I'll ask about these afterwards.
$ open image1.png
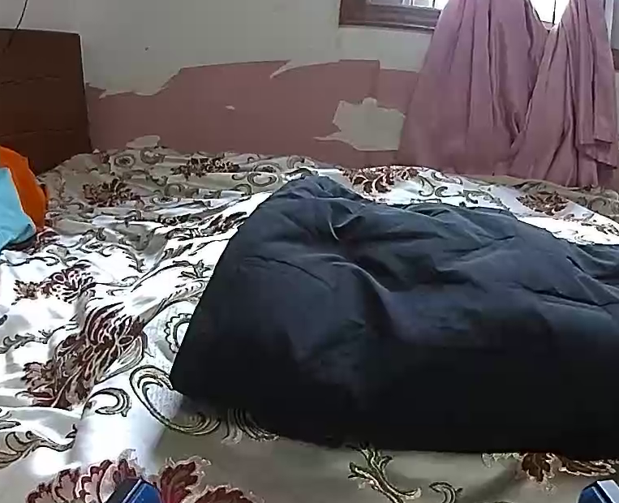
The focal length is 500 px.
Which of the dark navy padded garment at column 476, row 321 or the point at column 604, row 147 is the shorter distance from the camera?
The dark navy padded garment at column 476, row 321 is the nearer one.
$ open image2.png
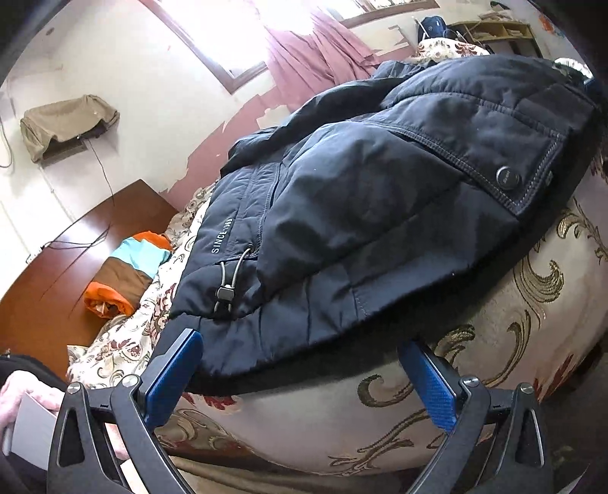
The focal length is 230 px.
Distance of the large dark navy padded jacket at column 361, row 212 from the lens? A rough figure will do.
Maybe 12 centimeters.
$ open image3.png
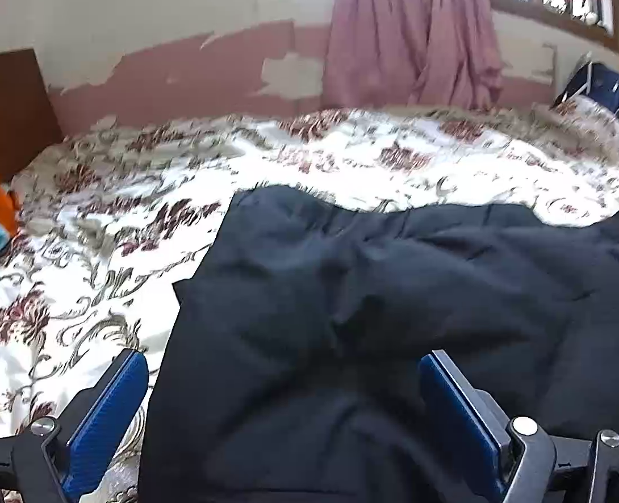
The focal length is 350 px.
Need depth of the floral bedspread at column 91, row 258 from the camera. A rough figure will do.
Roughly 50 centimeters.
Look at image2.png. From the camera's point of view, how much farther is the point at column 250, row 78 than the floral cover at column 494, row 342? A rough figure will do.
I'd say 98 centimeters.
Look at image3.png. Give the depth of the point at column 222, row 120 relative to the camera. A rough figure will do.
It's roughly 94 centimeters from the lens.
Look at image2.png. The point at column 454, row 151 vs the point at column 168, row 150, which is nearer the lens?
The point at column 454, row 151 is closer.
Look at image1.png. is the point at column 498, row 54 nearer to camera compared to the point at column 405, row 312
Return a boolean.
False
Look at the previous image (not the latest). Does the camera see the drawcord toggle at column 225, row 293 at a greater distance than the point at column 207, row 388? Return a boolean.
True
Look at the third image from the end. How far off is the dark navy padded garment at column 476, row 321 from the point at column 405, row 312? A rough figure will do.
Around 5 centimeters, point to point.
